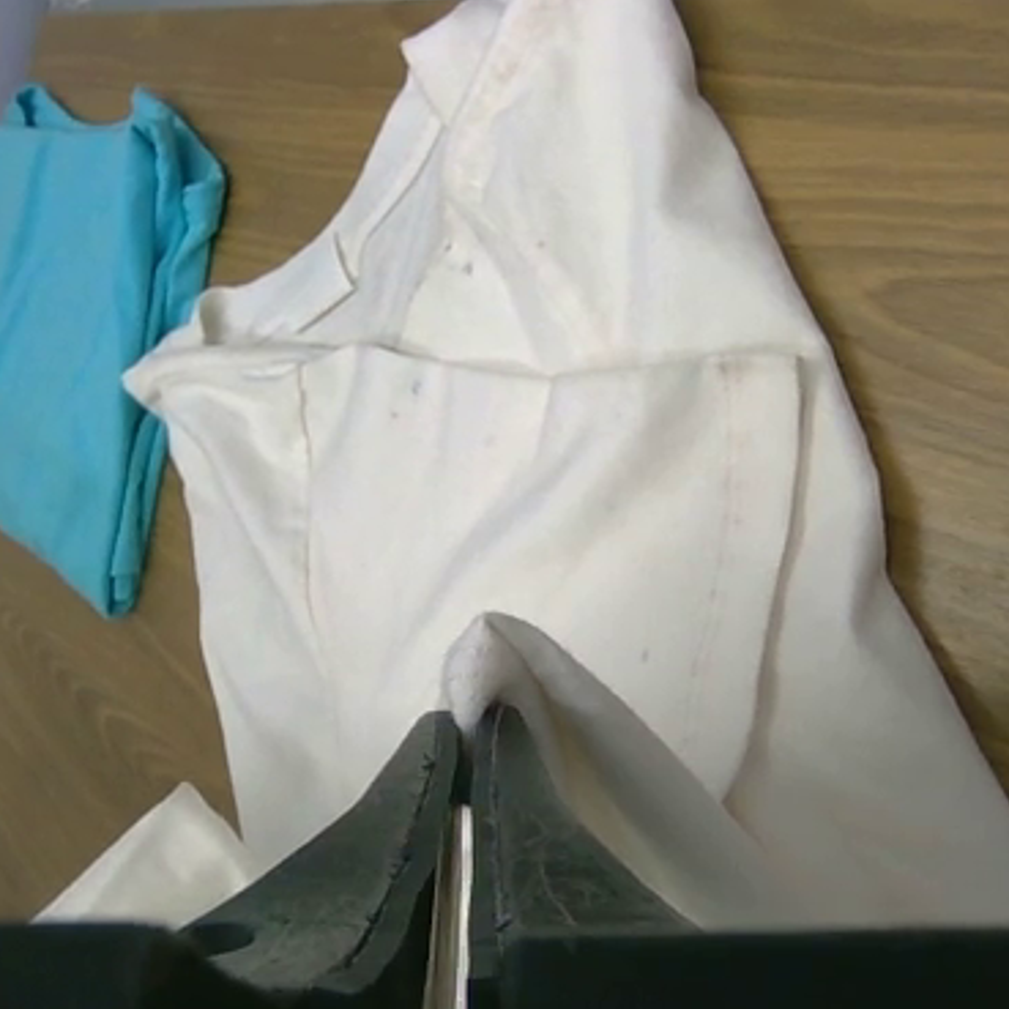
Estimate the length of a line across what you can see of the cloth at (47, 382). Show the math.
Actual size ≈ 19.5 cm
Endpoints: (14, 535), (103, 126)
Apparent size = √((103 - 14)² + (535 - 126)²) = 419 px
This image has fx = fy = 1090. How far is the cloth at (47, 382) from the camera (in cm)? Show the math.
Distance from the camera = focal length × actual size / apparent size = 1090 × 19.5 / 419 = 50.7 cm
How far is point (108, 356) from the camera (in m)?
0.446
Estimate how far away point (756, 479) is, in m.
0.240
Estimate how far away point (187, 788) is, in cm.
43.0
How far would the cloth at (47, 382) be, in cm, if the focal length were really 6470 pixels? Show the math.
Distance from the camera = focal length × actual size / apparent size = 6470 × 19.5 / 419 = 301.1 cm
